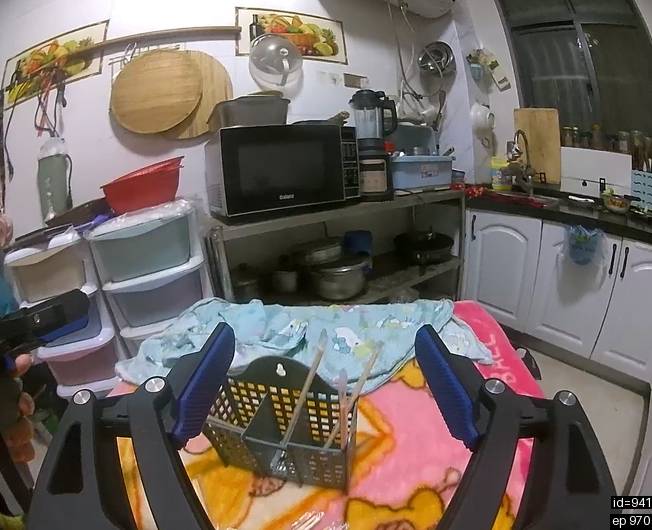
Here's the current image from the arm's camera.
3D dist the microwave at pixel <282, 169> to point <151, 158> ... 21.9 in
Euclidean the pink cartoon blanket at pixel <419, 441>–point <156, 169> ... 33.8 in
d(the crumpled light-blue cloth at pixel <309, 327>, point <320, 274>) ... 17.8 in
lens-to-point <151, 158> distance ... 34.2 in
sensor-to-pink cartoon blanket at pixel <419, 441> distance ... 12.4 in
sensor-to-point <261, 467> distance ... 10.7 in
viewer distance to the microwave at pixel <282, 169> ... 31.0 in
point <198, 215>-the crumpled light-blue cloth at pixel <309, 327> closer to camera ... the crumpled light-blue cloth at pixel <309, 327>
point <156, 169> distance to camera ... 25.6 in
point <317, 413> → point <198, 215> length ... 26.2 in
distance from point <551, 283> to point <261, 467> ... 51.5 in
